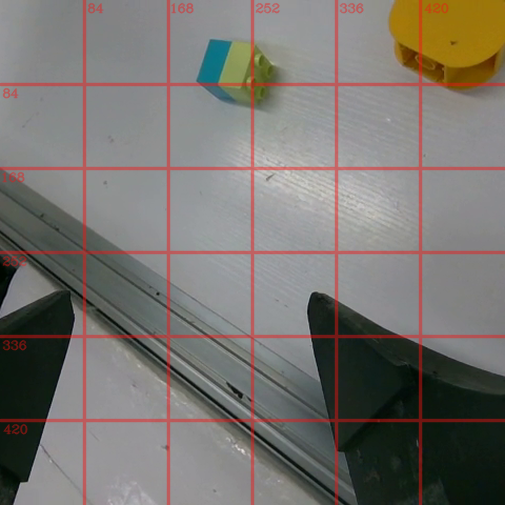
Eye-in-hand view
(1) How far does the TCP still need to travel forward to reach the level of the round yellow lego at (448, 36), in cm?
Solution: 14.8cm
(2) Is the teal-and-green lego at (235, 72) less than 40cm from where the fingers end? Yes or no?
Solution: Yes
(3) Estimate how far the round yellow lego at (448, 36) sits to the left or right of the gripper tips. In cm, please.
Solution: Right: 13.5cm
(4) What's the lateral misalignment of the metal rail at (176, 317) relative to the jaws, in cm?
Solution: Left: 1.8cm
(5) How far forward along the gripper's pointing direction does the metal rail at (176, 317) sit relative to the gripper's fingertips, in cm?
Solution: 9.2cm
